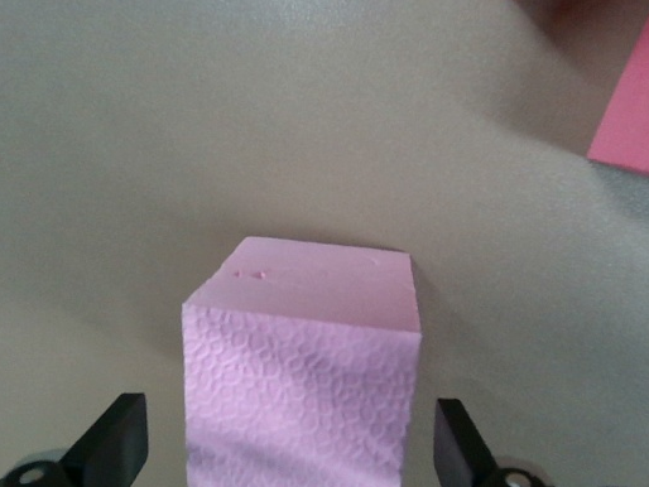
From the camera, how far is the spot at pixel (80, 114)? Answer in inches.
~7.0 in

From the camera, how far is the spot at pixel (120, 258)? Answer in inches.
~7.6 in

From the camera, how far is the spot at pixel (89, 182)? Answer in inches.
~7.3 in

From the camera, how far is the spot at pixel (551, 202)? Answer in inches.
~6.6 in

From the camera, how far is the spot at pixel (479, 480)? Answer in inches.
~4.5 in

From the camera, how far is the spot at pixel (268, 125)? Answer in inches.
~6.7 in

